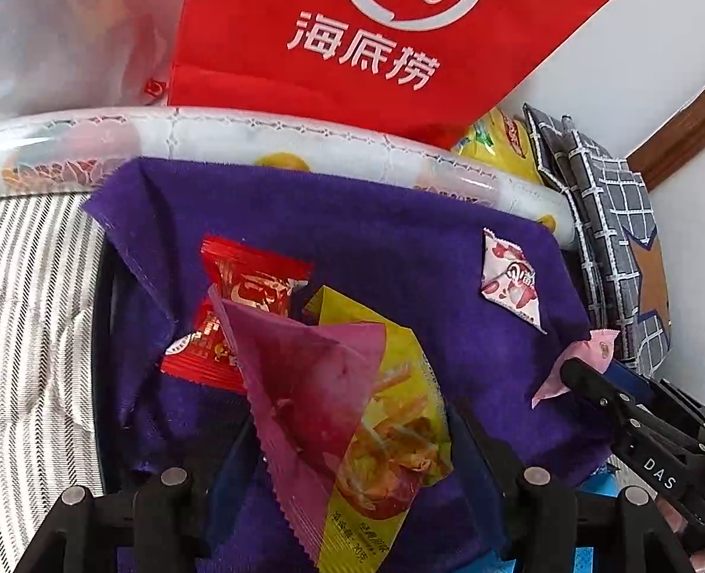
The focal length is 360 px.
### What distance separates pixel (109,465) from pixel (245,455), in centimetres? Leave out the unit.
5.6

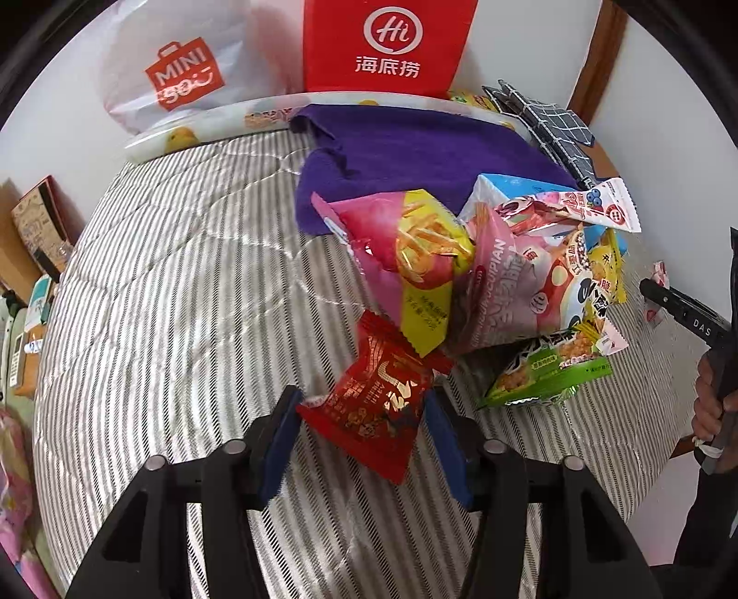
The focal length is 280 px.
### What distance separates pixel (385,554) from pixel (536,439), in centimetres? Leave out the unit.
11.0

